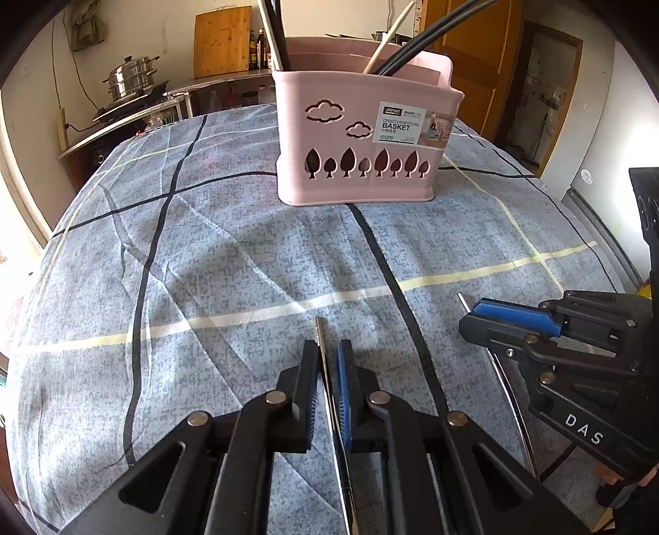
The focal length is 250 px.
In this image, the depth of pixel (446, 269) is roughly 16.3 cm.
The distance from the camera to pixel (382, 195) is 20.5 cm.
Pixel (413, 254) is at a depth of 16.7 cm.
Of pixel (318, 235) and pixel (497, 313), the one sitting further away is pixel (318, 235).
Pixel (114, 228) is at a depth of 17.6 cm.
Relative to the camera, pixel (223, 249) sits at a depth of 16.1 cm.
